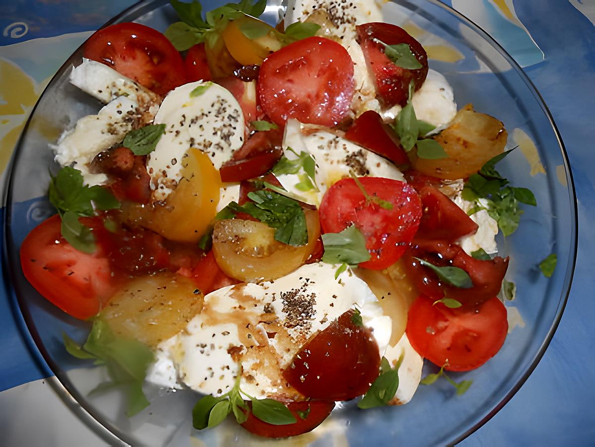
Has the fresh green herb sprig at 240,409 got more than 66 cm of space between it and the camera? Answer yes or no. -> No.
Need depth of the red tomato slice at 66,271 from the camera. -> It's about 37.8 cm away.
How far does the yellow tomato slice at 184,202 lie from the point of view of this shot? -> The depth is 38.4 cm.
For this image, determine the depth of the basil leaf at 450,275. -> The basil leaf at 450,275 sits about 38.4 cm away.
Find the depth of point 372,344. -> Somewhere near 38.2 cm.
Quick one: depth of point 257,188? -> Somewhere near 39.9 cm.
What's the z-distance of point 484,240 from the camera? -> 41.3 cm, roughly.
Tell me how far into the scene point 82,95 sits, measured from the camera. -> 41.7 cm or so.
